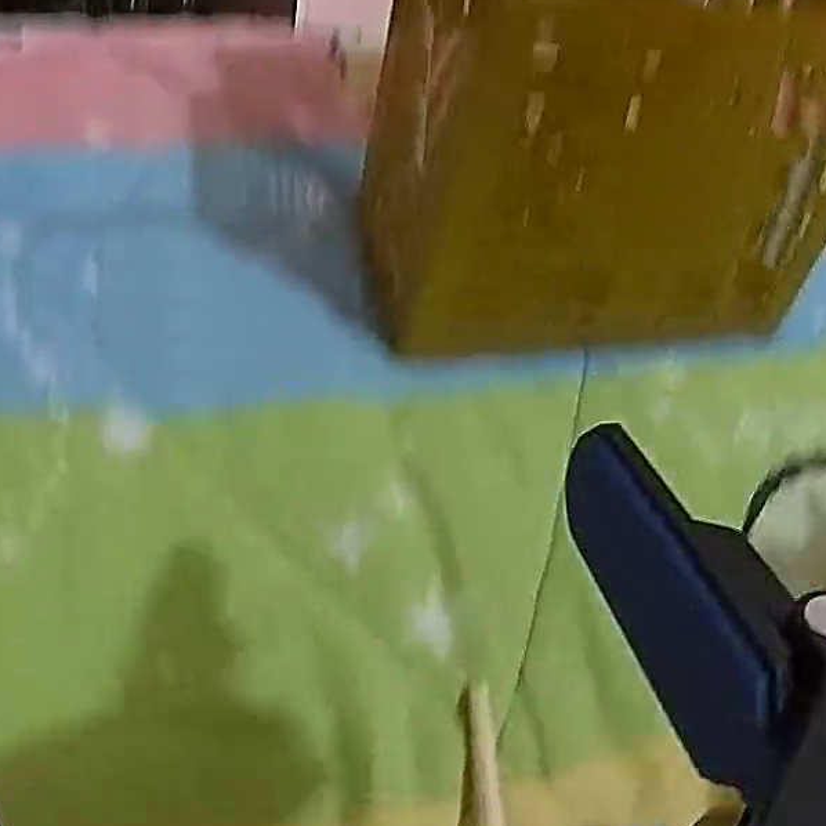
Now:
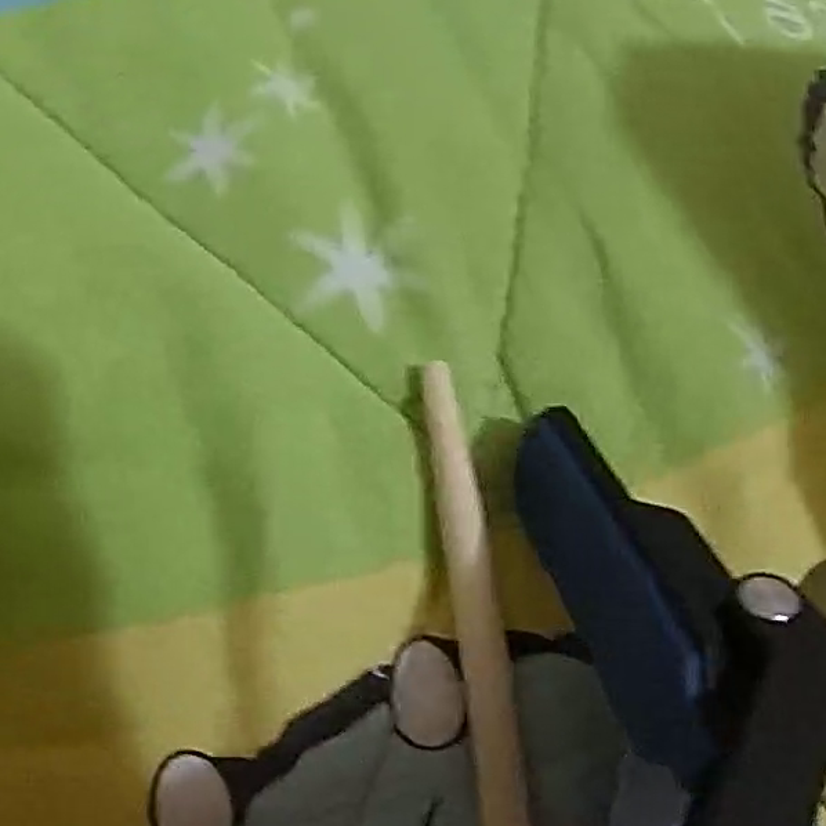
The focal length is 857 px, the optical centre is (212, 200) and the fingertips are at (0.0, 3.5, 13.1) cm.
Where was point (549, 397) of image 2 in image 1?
[546, 707]
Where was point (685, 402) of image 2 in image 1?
[633, 715]
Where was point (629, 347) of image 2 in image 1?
[600, 678]
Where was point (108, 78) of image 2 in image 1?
[278, 479]
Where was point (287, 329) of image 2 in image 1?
[388, 657]
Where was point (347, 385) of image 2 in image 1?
[422, 694]
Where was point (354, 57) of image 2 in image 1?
[442, 474]
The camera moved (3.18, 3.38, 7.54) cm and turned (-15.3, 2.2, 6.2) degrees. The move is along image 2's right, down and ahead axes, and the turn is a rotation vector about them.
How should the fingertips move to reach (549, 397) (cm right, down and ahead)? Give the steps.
Match in image 1: (546, 707)
Lens distortion: too large to triangulate
Depth by eye: about 11.6 cm
Right of the camera: about 4.9 cm
Down from the camera: about 2.9 cm
Offset = (right, down, depth) - fingertips = (4.9, 2.9, 11.6) - (0.0, 3.5, 13.1) = (4.9, -0.6, -1.5) cm
Between the fingers? maybe
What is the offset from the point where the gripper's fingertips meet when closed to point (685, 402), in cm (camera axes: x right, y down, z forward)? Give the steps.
Match in image 1: (633, 715)
Lens distortion: too large to triangulate
Depth by eye: about 11.3 cm
Right of the camera: about 7.2 cm
Down from the camera: about 3.1 cm
Offset = (right, down, depth) - fingertips = (7.2, 3.1, 11.3) - (0.0, 3.5, 13.1) = (7.2, -0.4, -1.8) cm
Between the fingers? no
